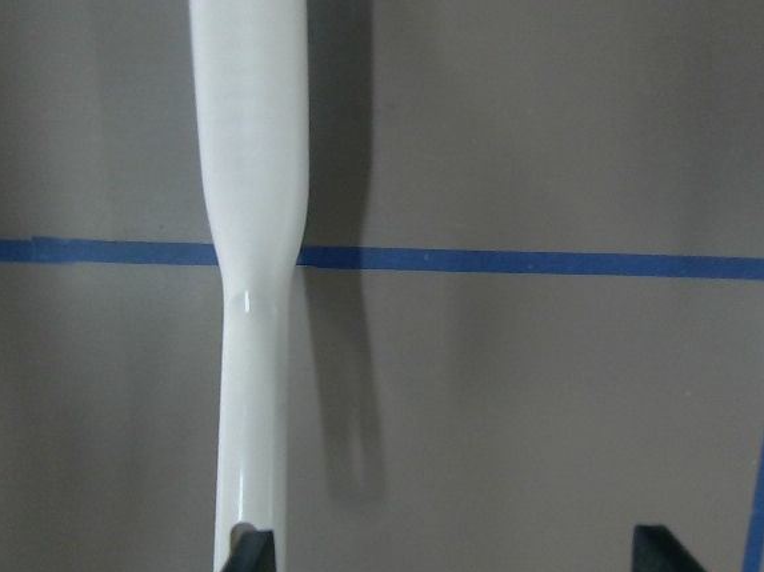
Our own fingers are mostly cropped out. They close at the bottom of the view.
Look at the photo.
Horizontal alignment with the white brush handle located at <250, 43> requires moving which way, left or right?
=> left
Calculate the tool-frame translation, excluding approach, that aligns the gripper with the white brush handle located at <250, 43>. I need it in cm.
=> left: 6.3, then up: 14.5
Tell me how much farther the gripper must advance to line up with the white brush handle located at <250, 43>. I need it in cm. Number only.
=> 5.6
